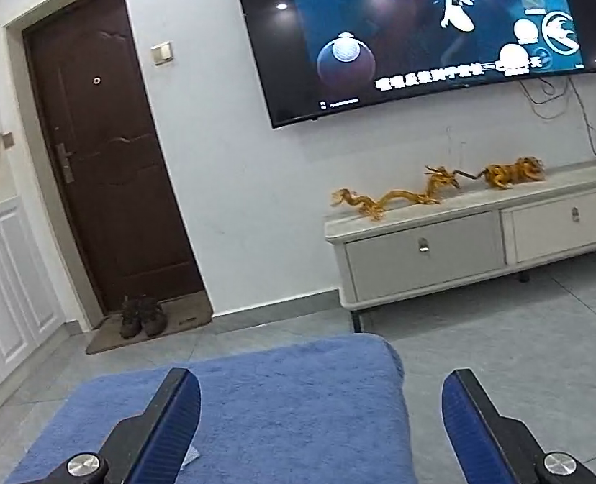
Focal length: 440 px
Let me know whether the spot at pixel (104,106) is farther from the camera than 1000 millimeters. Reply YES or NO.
YES
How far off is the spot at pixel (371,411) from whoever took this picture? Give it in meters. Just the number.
0.506
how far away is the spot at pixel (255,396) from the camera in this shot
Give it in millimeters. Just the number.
606
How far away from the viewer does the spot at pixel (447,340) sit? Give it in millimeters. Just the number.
1444
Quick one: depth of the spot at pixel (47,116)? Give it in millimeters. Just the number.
2415
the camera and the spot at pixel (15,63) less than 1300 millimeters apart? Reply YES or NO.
NO
